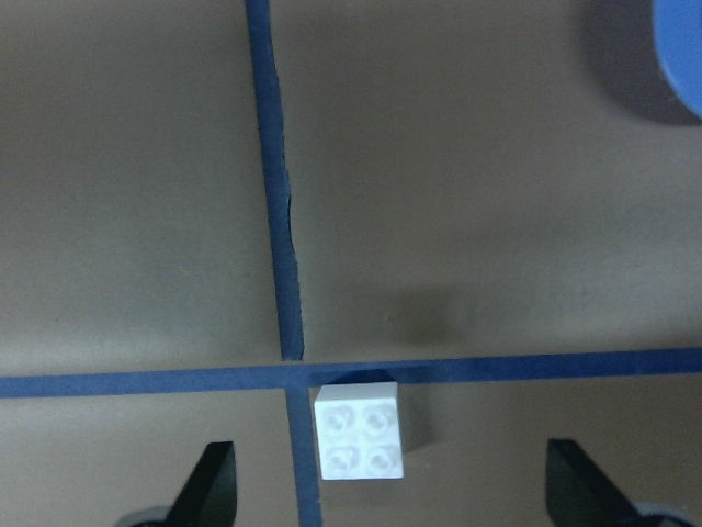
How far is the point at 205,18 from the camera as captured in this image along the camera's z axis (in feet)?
0.676

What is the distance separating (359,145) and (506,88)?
0.197 ft

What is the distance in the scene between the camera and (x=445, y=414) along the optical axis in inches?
8.34

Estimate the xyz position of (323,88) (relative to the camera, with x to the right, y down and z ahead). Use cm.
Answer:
(-1.2, -7.1, 20.3)

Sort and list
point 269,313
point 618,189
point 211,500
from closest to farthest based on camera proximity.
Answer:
point 211,500 < point 618,189 < point 269,313

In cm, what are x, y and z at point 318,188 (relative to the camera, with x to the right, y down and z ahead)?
(-1.4, -3.2, 20.8)

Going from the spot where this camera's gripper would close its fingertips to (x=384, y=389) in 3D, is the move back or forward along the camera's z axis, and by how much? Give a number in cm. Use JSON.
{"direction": "forward", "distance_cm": 4.4}

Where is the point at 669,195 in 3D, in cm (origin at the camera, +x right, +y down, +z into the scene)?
(11.9, -2.6, 19.1)

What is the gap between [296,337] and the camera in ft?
0.709

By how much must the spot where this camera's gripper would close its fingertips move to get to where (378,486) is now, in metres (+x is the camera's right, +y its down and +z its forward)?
(-0.002, 0.038, 0.059)

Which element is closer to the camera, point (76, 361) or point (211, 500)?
point (211, 500)

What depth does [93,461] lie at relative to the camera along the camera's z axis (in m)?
0.234

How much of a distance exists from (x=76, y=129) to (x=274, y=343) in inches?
4.92

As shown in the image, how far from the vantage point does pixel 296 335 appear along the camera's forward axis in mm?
216

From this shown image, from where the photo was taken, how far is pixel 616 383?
7.92 inches

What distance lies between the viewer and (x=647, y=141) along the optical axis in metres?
0.189

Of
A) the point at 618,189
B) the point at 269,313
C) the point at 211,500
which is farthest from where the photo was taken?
the point at 269,313

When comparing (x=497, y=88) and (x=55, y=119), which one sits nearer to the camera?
(x=497, y=88)

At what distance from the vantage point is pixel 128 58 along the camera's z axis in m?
0.211

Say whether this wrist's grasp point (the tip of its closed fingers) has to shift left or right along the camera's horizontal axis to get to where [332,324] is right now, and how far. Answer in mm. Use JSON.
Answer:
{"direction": "left", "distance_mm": 21}

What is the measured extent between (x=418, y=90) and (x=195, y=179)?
0.098 metres

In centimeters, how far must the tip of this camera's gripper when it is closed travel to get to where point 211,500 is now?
6.1

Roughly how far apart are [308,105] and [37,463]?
8.15 inches

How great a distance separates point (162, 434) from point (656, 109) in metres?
0.242

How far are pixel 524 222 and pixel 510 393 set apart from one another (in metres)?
0.070

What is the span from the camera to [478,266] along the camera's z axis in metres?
0.203

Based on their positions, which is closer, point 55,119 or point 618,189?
point 618,189
